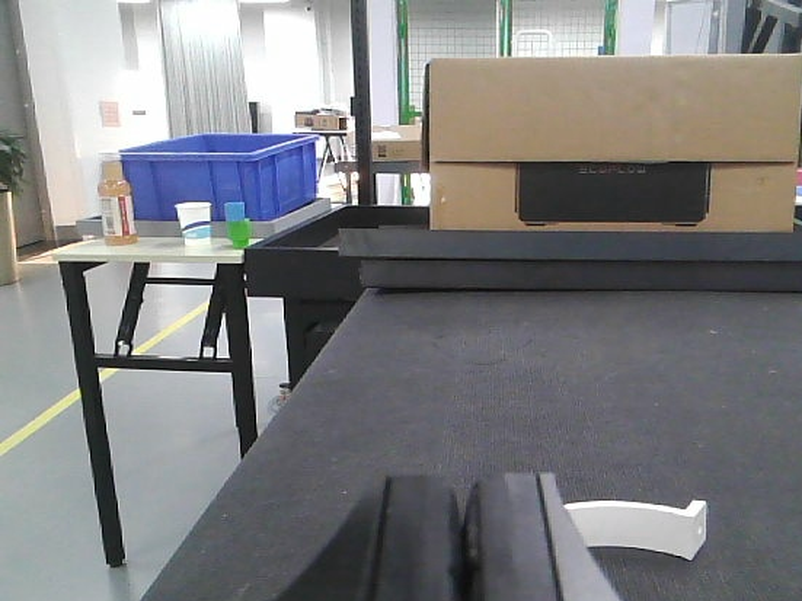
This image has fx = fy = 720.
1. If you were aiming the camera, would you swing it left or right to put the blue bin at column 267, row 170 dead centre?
left
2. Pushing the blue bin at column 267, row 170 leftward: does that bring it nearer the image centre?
no
